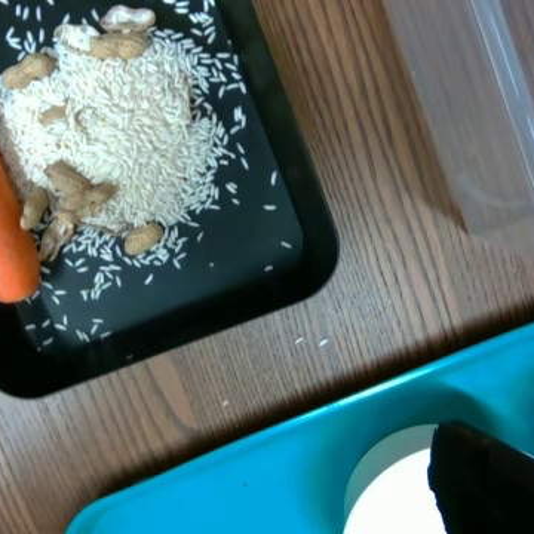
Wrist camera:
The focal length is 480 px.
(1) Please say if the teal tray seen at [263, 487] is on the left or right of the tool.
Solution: Right
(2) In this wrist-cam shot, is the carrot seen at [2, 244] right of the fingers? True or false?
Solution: False
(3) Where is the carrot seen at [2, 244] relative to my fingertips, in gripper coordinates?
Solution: Left by 0.100 m, then down by 0.022 m, then forward by 0.149 m
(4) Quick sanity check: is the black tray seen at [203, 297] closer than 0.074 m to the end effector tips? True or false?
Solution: False
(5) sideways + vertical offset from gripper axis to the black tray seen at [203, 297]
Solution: Right by 0.001 m, then down by 0.060 m
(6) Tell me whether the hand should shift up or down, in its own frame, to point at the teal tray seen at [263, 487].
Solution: Down
